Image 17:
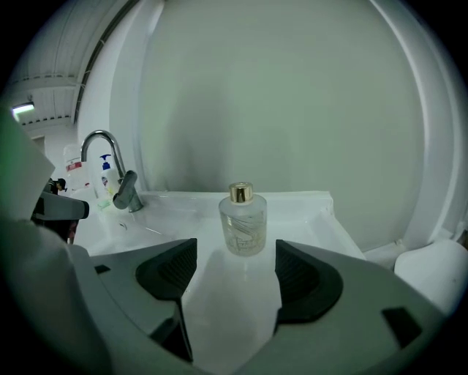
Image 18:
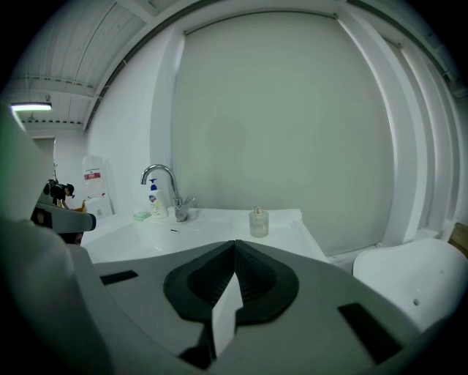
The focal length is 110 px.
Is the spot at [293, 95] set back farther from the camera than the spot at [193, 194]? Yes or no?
No.
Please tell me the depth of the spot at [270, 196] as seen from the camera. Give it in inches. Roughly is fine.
21in.
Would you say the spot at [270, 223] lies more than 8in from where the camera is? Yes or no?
Yes.
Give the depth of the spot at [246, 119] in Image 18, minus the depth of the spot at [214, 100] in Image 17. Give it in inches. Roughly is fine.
8in.
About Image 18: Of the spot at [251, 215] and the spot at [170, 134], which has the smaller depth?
The spot at [251, 215].
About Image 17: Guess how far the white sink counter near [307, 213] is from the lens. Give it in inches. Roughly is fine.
7in.
